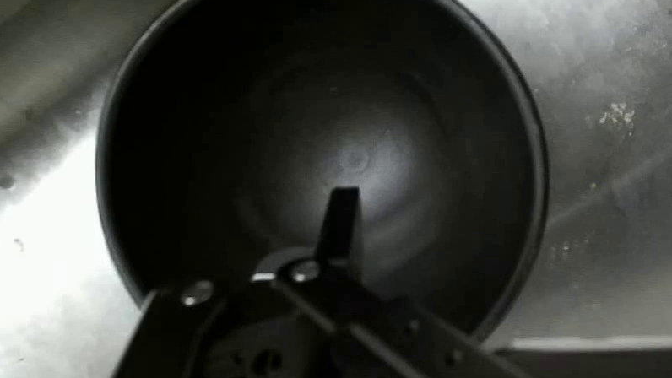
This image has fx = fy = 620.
### From the camera's viewpoint, is pixel column 70, row 317 closer in than pixel column 669, row 326? Yes or no?
No

### From the camera's viewpoint, is pixel column 58, row 83 closer in than pixel column 647, row 38? Yes or no?
No

### From the camera's viewpoint, is pixel column 12, row 172 closer in than pixel column 537, row 89? Yes or no?
No

### In this picture, how far from the camera is pixel column 645, row 214 in mm? A rough figure will do. Leave out the unit.
198

### Distance of pixel column 669, row 326 relative to pixel column 645, row 214 in mm? A rough figure will do. Leave out the unit.
39

### How far apart, point to point, are pixel column 70, row 317 and pixel column 58, row 83 in mm? A rough figure will do. Leave out the unit.
86

